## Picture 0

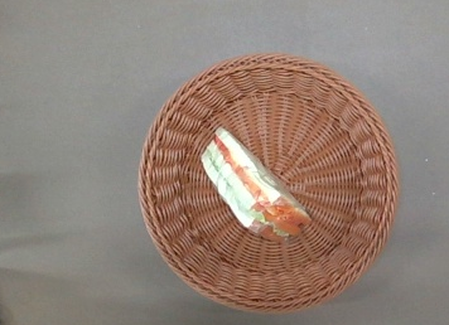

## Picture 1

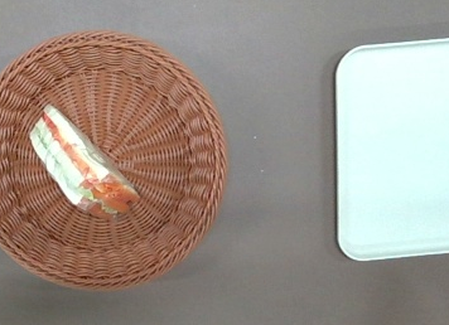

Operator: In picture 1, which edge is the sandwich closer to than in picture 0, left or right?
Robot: left
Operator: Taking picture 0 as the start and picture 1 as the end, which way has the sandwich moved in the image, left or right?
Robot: left
